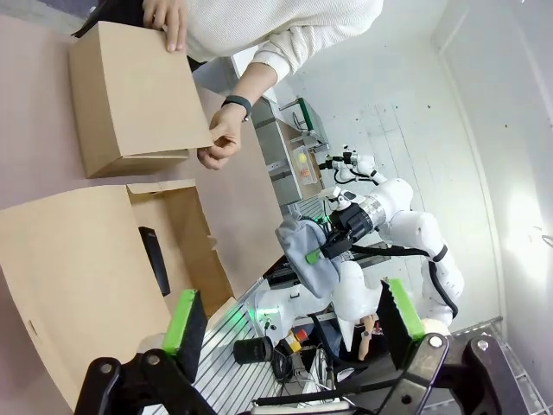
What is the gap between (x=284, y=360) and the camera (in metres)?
1.117

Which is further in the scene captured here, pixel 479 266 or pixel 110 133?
pixel 479 266

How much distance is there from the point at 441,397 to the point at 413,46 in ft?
12.389

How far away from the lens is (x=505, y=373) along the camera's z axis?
0.068 m

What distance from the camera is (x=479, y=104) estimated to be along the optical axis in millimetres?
2489

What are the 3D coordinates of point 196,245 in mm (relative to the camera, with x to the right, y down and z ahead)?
(-151, 62, 580)

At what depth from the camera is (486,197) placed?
2960 millimetres

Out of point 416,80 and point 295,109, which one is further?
point 416,80

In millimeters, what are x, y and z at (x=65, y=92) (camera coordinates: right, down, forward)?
(-333, -189, 390)

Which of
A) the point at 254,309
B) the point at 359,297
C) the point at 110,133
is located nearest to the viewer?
the point at 110,133

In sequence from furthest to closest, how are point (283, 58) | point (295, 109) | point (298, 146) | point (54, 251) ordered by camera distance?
point (295, 109), point (298, 146), point (283, 58), point (54, 251)

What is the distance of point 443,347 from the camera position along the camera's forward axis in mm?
84

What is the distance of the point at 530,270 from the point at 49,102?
3.481 metres

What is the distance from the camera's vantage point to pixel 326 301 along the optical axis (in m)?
1.025

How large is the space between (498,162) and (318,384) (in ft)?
8.893

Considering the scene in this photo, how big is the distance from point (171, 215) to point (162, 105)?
0.210 metres

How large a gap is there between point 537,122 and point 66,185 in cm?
265.4

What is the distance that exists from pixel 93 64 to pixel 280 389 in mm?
1158

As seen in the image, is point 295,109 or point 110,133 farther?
point 295,109

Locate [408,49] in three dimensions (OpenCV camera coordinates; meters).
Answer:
(1.488, -1.832, 2.975)

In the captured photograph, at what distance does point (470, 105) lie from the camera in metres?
2.697

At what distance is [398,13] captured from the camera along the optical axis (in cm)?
233.9

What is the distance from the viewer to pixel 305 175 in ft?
6.953
